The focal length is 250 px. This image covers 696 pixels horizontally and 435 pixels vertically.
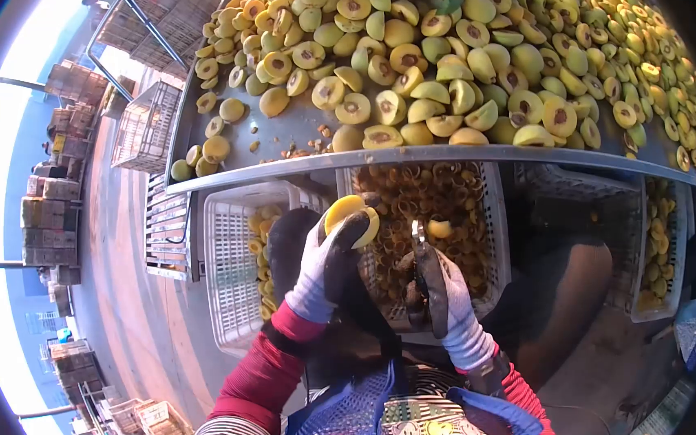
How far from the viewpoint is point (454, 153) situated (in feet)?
1.027

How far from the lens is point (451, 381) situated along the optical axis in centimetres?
28.0

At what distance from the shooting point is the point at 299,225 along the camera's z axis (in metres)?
0.408

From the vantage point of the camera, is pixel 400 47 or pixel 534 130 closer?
pixel 534 130

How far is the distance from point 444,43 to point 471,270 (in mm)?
523

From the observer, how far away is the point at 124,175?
5.230ft

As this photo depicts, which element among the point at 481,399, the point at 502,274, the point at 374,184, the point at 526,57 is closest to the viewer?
the point at 481,399

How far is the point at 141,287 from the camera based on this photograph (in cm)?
137.3

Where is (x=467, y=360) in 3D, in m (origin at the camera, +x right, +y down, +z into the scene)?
(0.143, 0.168, 0.237)

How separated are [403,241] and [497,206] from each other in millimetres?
277

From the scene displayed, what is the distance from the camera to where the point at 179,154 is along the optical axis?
557 mm

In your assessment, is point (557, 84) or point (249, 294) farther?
point (249, 294)

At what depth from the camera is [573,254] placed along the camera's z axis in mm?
236

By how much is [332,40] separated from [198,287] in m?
1.364

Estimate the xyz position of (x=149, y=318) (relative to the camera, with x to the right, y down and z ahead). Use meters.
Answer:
(-1.514, 0.741, 1.332)

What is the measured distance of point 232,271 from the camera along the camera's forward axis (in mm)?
801

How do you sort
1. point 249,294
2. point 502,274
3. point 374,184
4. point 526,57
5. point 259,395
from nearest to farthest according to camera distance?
point 259,395
point 526,57
point 502,274
point 374,184
point 249,294

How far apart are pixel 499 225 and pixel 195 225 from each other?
106.9cm

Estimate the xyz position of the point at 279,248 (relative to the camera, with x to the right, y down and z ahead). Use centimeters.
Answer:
(-11.5, 5.2, 40.7)

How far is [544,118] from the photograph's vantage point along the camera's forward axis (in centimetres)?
27.3

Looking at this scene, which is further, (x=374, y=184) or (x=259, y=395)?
(x=374, y=184)

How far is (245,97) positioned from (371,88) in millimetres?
322

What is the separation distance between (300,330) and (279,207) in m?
0.672
